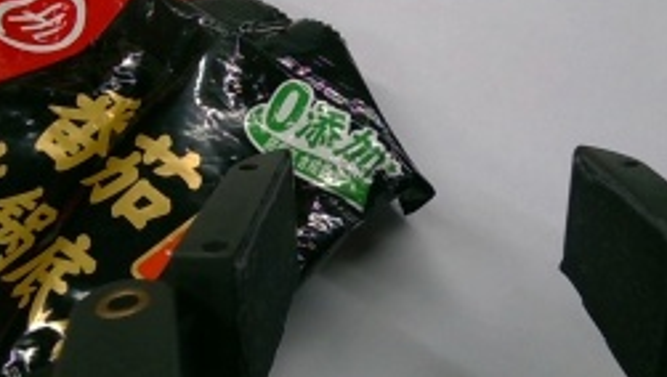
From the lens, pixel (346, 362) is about 13.7 centimeters away.
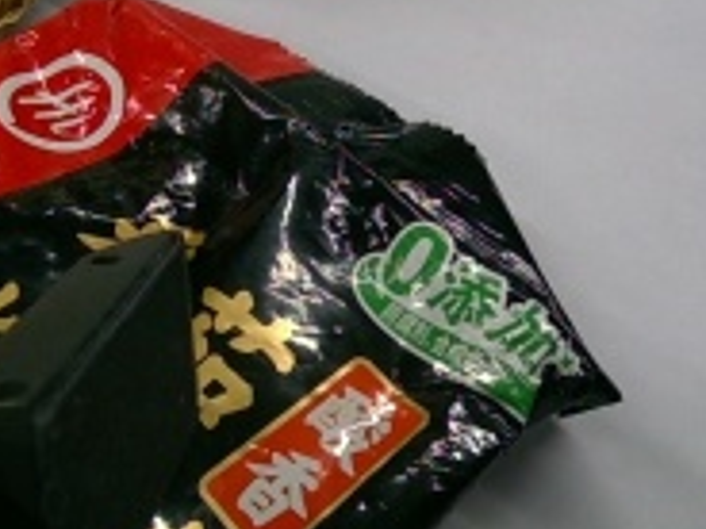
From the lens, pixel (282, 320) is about 13.8 centimeters away.
